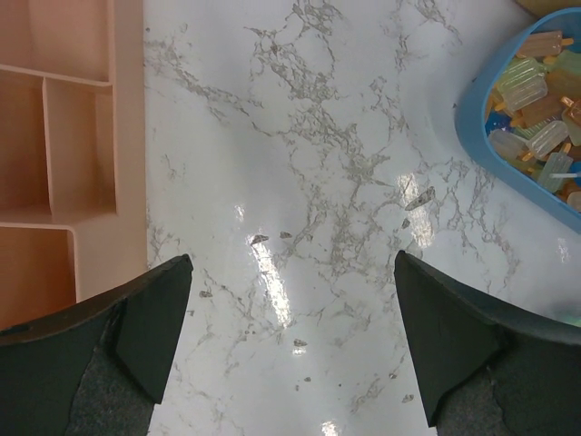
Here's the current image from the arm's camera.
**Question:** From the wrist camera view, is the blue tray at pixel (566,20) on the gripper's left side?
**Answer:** No

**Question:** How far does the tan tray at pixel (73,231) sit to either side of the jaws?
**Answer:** Left by 4.5 inches

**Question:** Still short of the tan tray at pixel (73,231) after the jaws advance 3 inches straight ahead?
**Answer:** No

